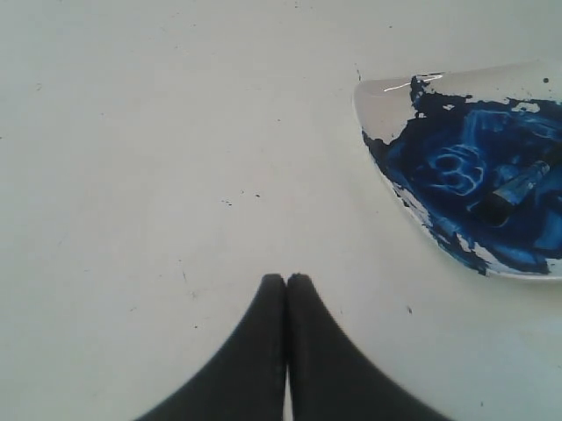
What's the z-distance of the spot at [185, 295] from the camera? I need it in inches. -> 10.3in
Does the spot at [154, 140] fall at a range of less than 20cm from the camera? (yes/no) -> no
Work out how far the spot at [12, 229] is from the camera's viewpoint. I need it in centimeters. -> 29.9cm
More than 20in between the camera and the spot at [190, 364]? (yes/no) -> no
